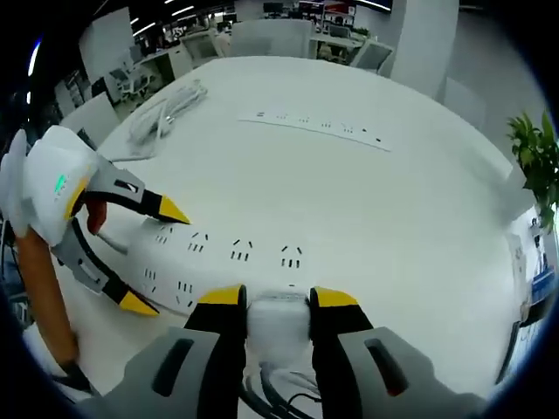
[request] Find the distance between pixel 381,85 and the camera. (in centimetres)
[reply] Around 49.0 centimetres.
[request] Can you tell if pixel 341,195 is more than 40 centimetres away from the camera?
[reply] No.
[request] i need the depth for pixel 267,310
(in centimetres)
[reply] Around 8.5 centimetres.
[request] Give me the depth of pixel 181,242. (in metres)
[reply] Around 0.164 metres.
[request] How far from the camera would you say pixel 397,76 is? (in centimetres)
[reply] Around 133.3 centimetres.
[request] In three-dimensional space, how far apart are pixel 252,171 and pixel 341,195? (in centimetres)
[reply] Around 12.3 centimetres.
